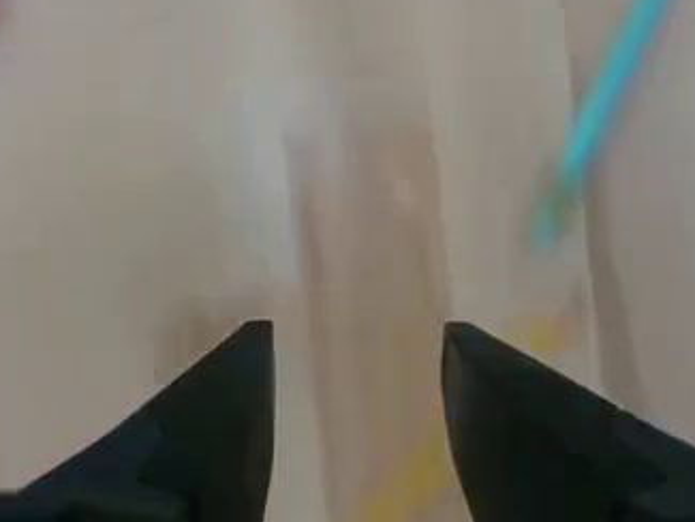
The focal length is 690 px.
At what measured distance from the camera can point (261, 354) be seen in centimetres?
9.2

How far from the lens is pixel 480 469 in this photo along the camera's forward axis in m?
0.093

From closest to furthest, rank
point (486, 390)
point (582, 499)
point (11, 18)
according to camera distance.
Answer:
1. point (582, 499)
2. point (486, 390)
3. point (11, 18)

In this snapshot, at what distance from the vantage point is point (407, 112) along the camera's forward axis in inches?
7.83

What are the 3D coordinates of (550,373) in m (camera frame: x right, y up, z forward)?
(0.025, -0.014, 0.088)

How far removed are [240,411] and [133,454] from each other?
0.046 ft

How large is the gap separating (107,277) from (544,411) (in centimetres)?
13.9

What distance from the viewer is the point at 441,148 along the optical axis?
7.94 inches

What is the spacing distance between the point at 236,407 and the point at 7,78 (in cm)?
14.4

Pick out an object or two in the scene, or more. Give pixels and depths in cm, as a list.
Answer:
- thin yellow pencil (430, 476): 20.6 cm
- teal pen (634, 31): 21.1 cm

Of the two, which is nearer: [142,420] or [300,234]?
[142,420]

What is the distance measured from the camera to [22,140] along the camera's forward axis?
0.586 ft

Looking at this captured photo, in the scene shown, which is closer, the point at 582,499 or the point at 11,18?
the point at 582,499

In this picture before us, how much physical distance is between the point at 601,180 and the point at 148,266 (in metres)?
0.135

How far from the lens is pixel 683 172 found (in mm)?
217

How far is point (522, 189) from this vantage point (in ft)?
0.679

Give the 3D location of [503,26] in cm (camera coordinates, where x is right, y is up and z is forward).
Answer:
(4.5, 6.9, 20.3)

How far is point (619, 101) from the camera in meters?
0.211
